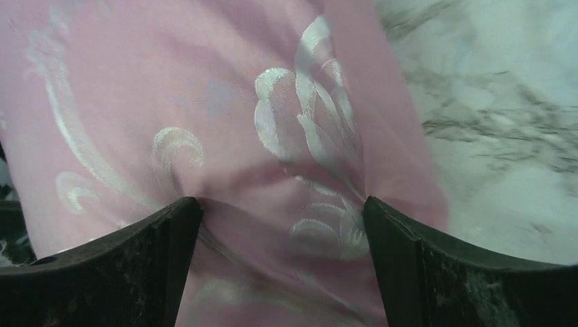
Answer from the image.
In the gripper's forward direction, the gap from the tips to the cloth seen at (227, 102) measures 1.1 in.
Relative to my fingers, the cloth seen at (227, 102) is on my left.
